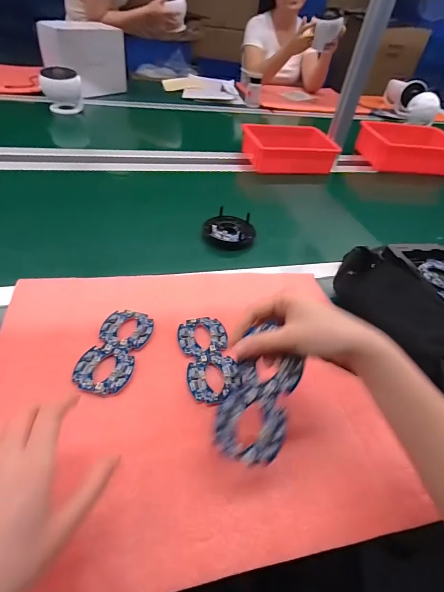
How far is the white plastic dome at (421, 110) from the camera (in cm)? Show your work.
Edge pixels: (405, 109), (441, 109)
True span ~ 14.2 cm
Span in the image = 441 - 405 = 36 px
Focal length ~ 330 px
Depth = focal length * true span / span in the image = 330 * 14.2 / 36 = 130.2 cm
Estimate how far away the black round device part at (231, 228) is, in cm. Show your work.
Edge pixels: (201, 231), (255, 232)
True span ~ 10.9 cm
Span in the image = sqrt((255 - 201)**2 + (232 - 231)**2) = 54 px
Depth = focal length * true span / span in the image = 330 * 10.9 / 54 = 66.6 cm
